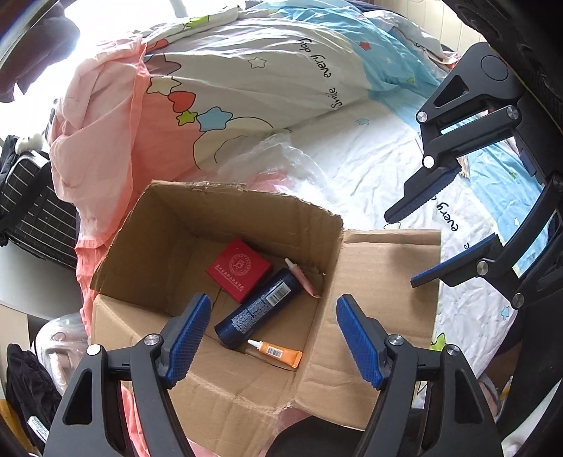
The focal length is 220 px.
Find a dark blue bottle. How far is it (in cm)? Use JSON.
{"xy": [278, 291], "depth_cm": 27.6}
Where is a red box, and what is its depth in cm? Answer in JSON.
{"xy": [237, 270], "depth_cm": 29.4}
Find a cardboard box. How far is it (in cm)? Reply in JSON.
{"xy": [231, 397], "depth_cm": 12.9}
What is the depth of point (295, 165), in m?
0.375
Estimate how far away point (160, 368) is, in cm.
6.2
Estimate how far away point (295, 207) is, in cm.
19.7
